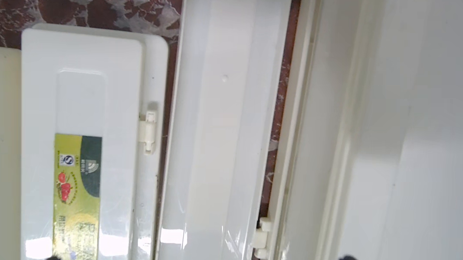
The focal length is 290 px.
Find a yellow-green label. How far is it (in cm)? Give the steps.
Pixel: (77, 149)
Opposite edges: (53, 251), (96, 252)
Span in the image = √((96 - 53)² + (252 - 251)²) = 43 px
Physical span ≈ 2.9 cm
Depth = focal length · physical span / span in the image = 290 · 2.9 / 43 = 19.6 cm
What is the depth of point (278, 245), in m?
0.21
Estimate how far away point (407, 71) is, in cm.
12.8
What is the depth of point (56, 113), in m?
0.19
